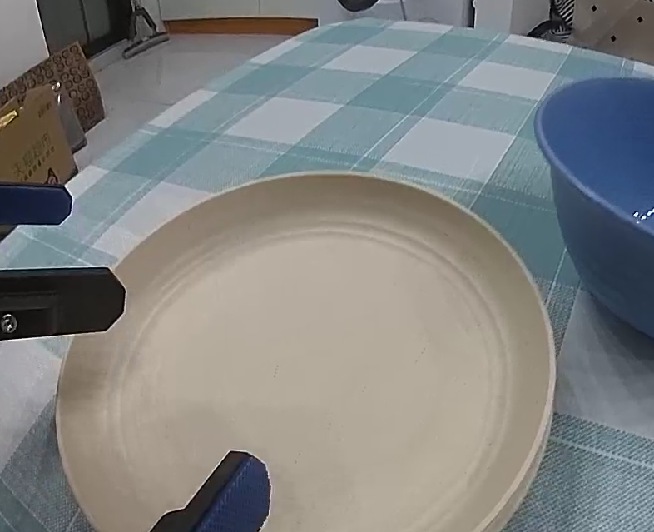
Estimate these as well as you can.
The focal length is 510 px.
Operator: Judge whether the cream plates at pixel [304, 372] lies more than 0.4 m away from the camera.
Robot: no
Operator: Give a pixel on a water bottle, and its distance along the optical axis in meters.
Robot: I can't see the water bottle here.
